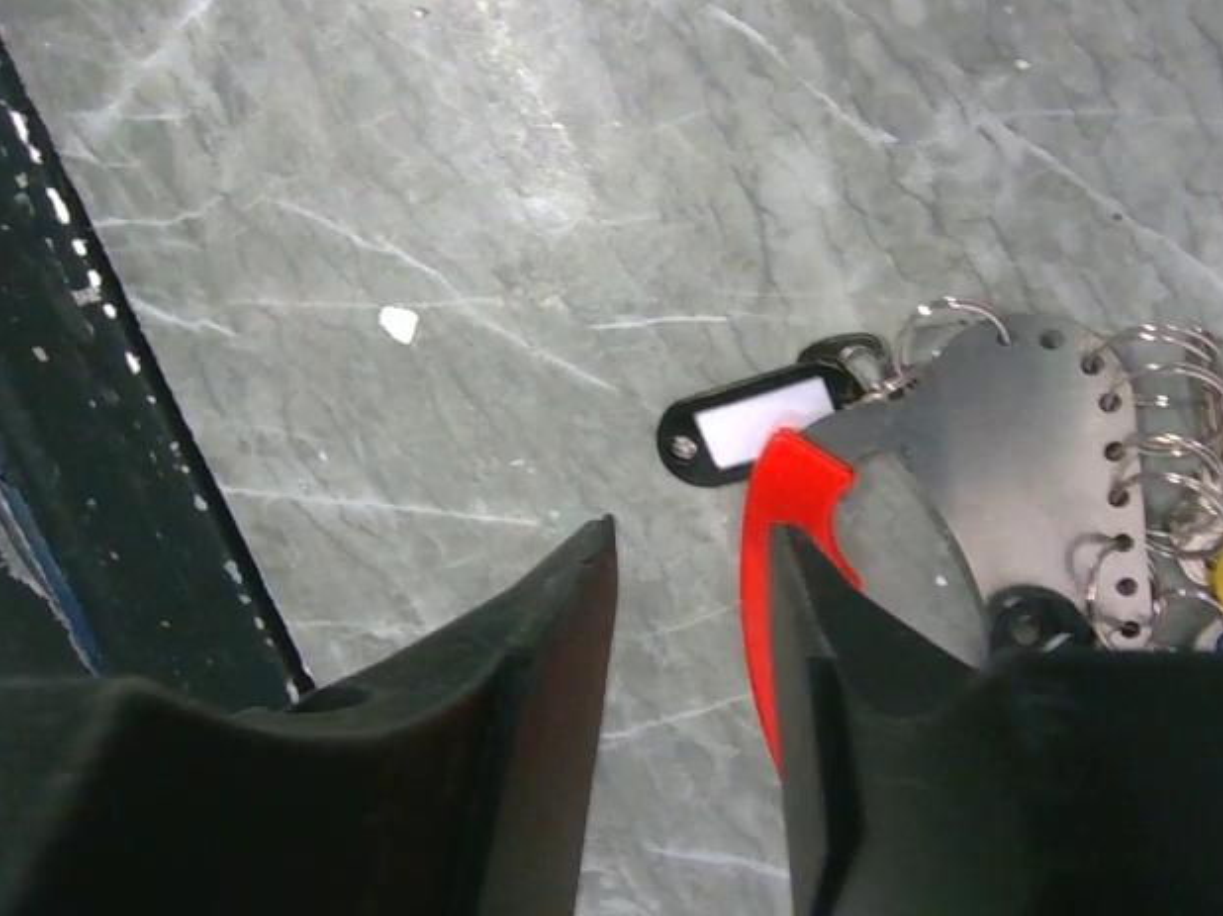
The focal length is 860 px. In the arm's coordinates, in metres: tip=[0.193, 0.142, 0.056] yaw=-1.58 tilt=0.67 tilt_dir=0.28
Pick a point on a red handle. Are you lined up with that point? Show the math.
Red handle: at (800, 479)
Spot straight below the gripper: (744, 477)
Offset right in the image ≈ 0.013 m
Offset up in the image ≈ 0.001 m
Image right, in the arm's axes = (cos(yaw), sin(yaw)) = (cos(-1.58), sin(-1.58)) = (-0.009, -1.000)
Image up, in the arm's axes = (-sin(yaw), cos(yaw)) = (1.000, -0.009)
Move = offset right × image right + offset up × image up = 0.013 × (-0.009, -1.000) + 0.001 × (1.000, -0.009) = (0.001, -0.013) m
New position = tip + move = (0.193, 0.142) + (0.001, -0.013) = (0.194, 0.129) m
Distance to move = √(0.001² + (-0.013)²) = 0.013 m
Lined up (within 0.02 m)? 0.013 < 0.02, so yes
